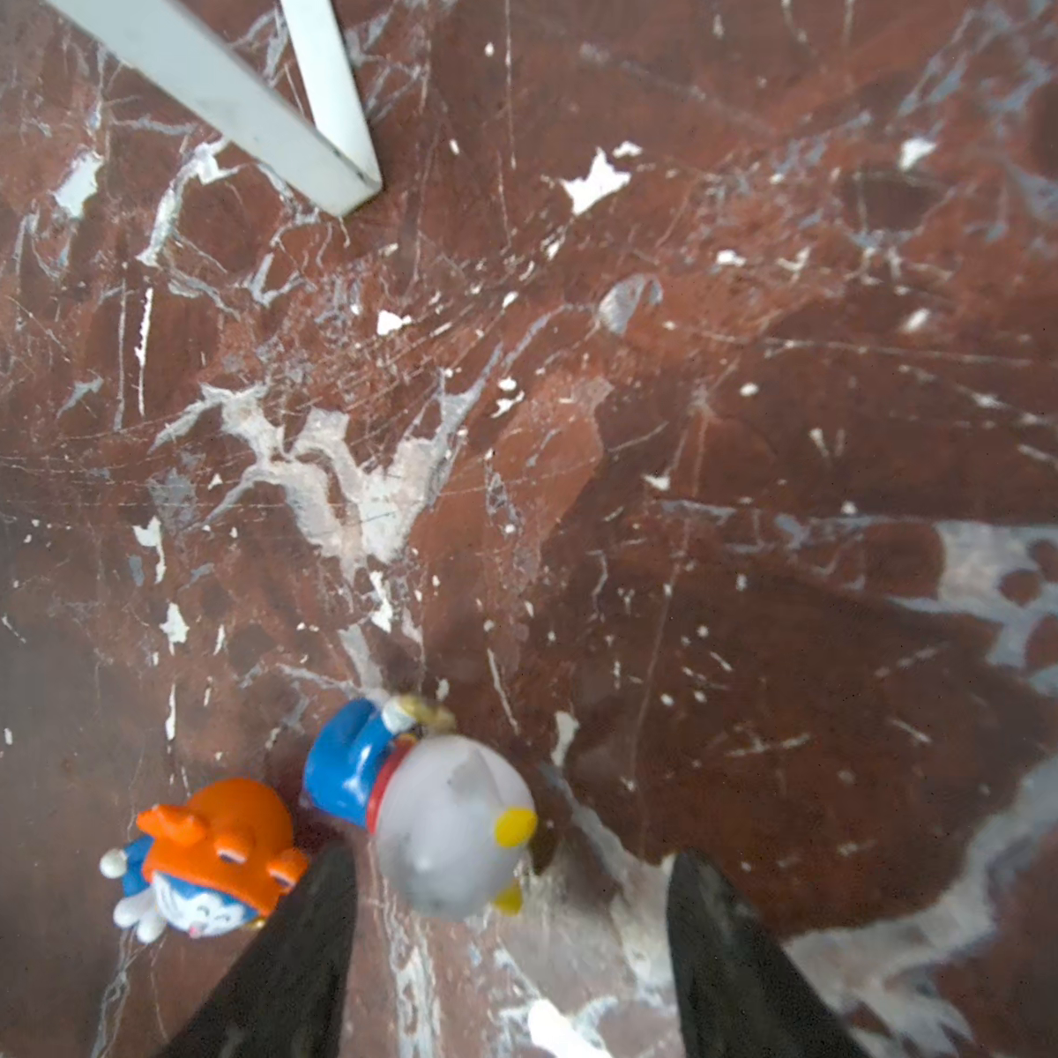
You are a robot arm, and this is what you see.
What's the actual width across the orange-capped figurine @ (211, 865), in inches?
That'd be about 1.1 in.

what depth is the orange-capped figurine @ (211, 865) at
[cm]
Roughly 11.8 cm from the viewpoint.

